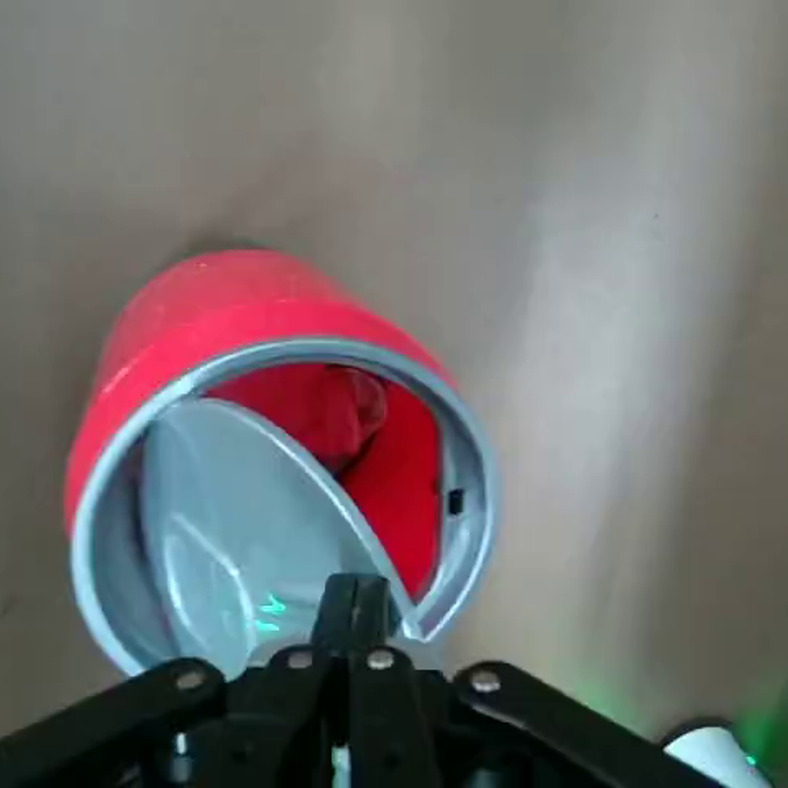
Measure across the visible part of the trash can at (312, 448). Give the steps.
Actual size ≈ 15.8 cm
Opposite edges: (64, 488), (474, 422)
Apparent size = √((474 - 64)² + (488 - 422)²) = 415 px
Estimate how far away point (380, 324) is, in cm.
24.7
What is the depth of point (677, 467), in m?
0.591
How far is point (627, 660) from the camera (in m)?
0.659
